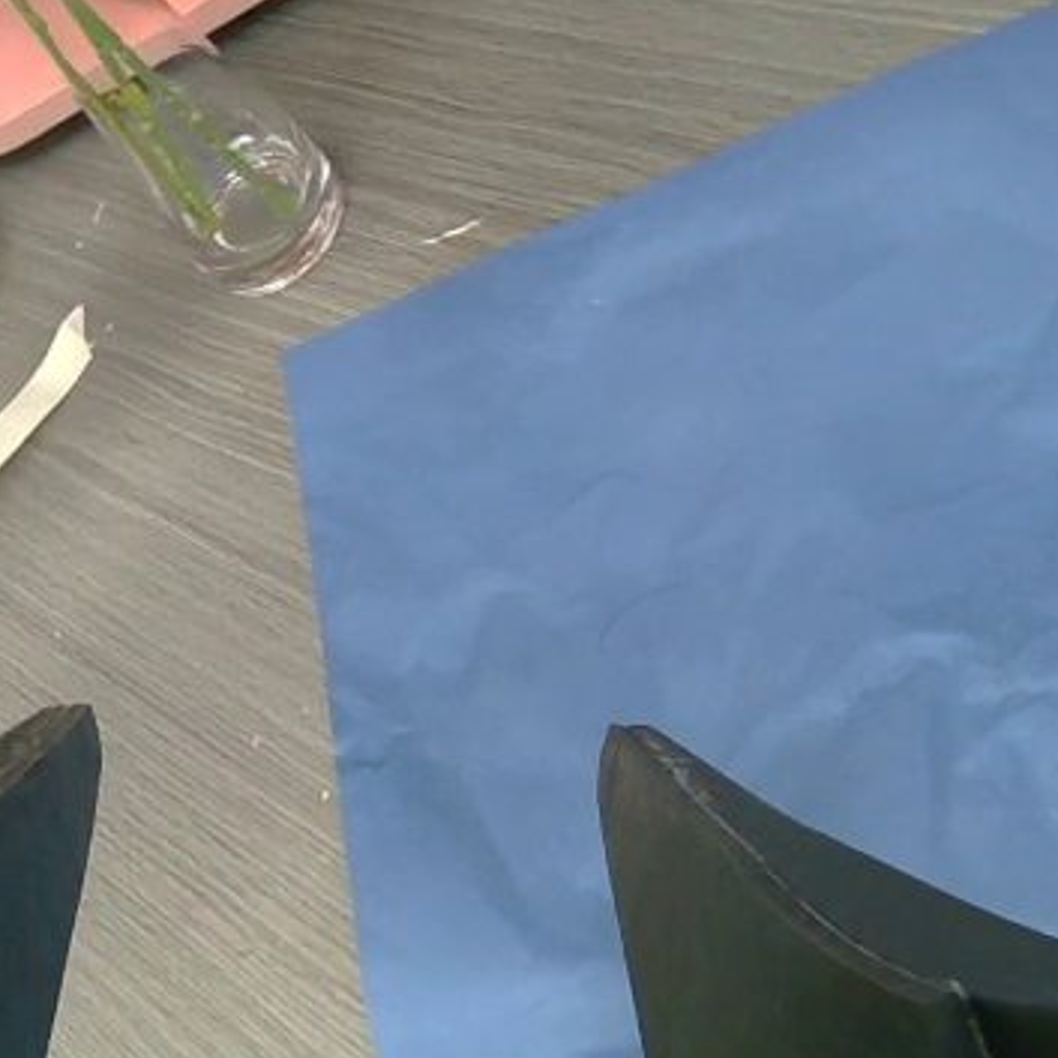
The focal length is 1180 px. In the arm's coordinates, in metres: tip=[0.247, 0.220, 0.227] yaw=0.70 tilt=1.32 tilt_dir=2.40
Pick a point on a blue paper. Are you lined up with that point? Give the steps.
Blue paper: at (876, 460)
Going straight down, the gripper lands at: (693, 953)
Gap right in the image ~ 0.069 m
Gap up in the image ~ 0.134 m
Image right, in the arm's axes = (cos(yaw), sin(yaw)) = (cos(0.70), sin(0.70)) = (0.765, 0.644)
Image up, in the arm's axes = (-sin(yaw), cos(yaw)) = (-0.644, 0.765)
Move = gap right * image right + gap up * image up = 0.069 * (0.765, 0.644) + 0.134 * (-0.644, 0.765) = (-0.034, 0.147) m
New position = tip + move = (0.247, 0.220) + (-0.034, 0.147) = (0.213, 0.367) m
Length of the move = sqrt((-0.034)**2 + 0.147**2) = 0.151 m
Lined up (within 0.02 m)? 0.151 >= 0.02, so no
